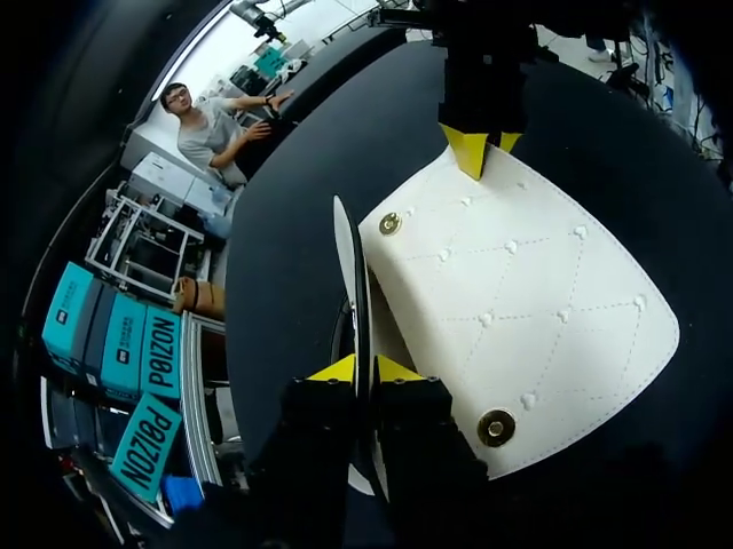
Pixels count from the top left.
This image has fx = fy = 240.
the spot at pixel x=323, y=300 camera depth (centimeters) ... 24.9
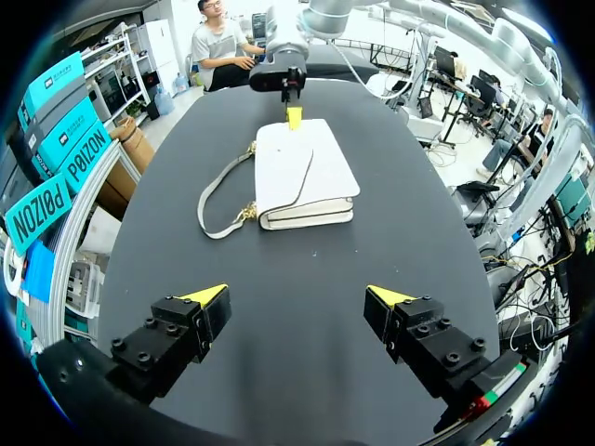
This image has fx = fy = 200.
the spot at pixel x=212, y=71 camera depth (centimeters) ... 103.9
